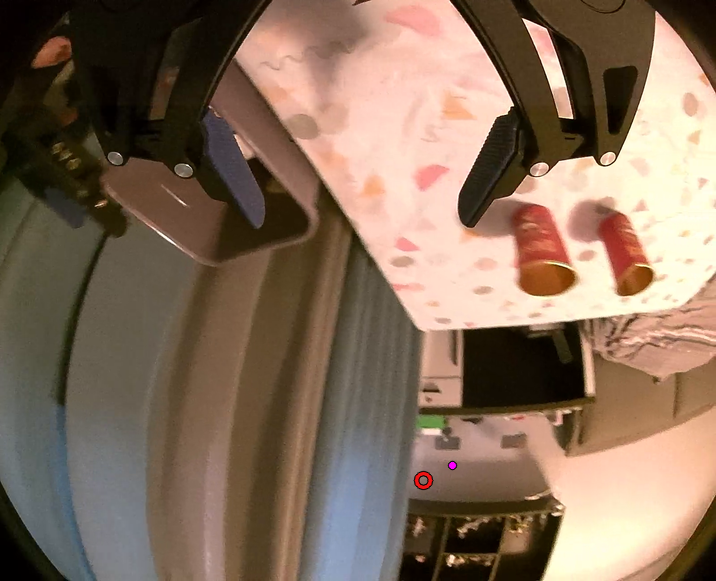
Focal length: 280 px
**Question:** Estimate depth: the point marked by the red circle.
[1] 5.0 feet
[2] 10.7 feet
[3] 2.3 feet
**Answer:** [1]

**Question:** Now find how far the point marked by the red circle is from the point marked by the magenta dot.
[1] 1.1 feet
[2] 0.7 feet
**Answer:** [2]

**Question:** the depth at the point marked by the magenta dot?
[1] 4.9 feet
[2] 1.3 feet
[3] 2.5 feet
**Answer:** [1]

